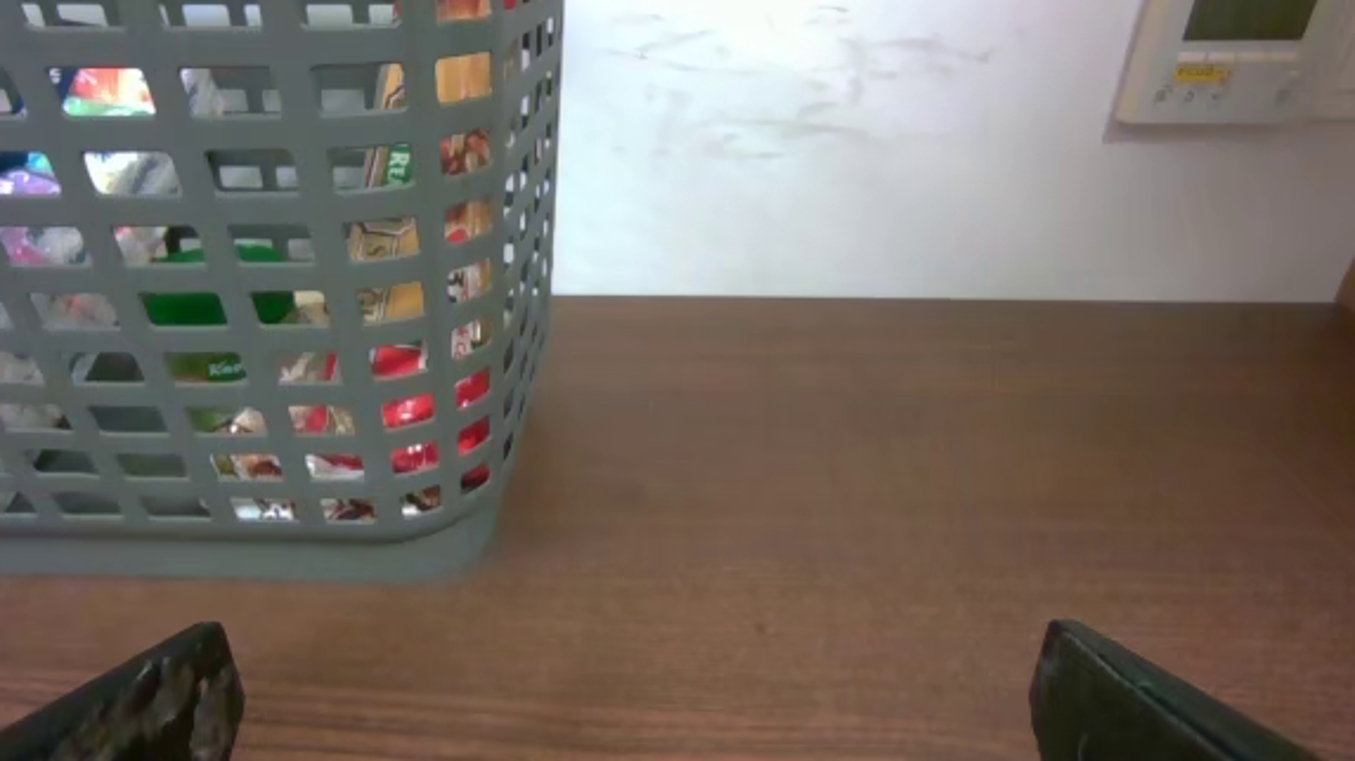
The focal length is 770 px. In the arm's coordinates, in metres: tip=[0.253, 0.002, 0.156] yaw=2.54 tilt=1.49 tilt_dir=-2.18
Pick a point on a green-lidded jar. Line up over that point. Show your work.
Green-lidded jar: pixel (178, 310)
Where the gripper would land: below the picture
Error right in the picture ≈ -0.160 m
Error up in the picture ≈ 0.175 m
Picture right, in the arm's axes = (cos(yaw), sin(yaw)) = (cos(2.54), sin(2.54)) = (-0.824, 0.566)
Picture up, in the arm's axes = (-sin(yaw), cos(yaw)) = (-0.566, -0.824)
Move = error right × picture right + error up × picture up = -0.160 × (-0.824, 0.566) + 0.175 × (-0.566, -0.824) = (0.033, -0.235) m
Goal = tip + move = (0.253, 0.002) + (0.033, -0.235) = (0.286, -0.233) m
Length of the move = √(0.033² + (-0.235)²) = 0.237 m
Lined up already (within 0.02 m)? 0.237 ≥ 0.02, so no
